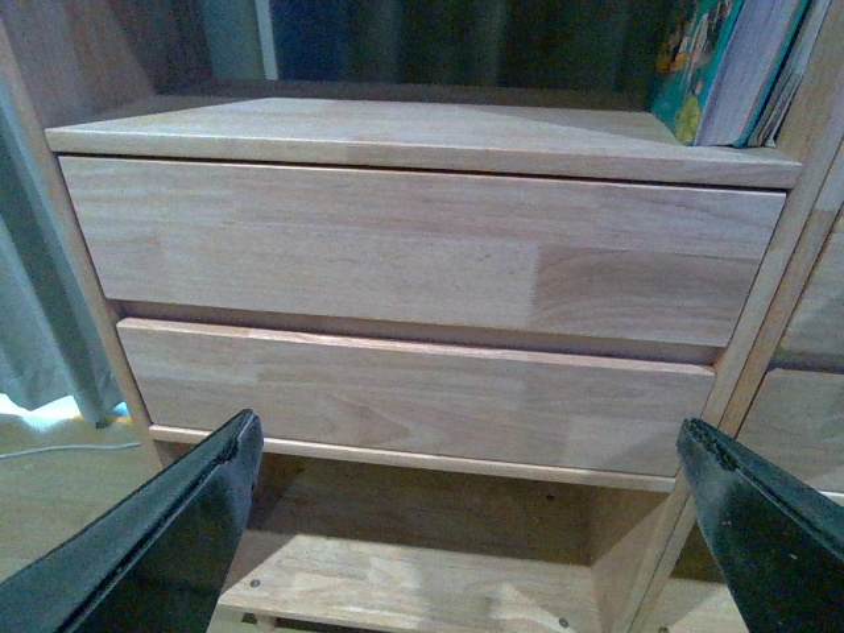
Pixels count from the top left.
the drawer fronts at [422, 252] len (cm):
55
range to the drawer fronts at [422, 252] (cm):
42
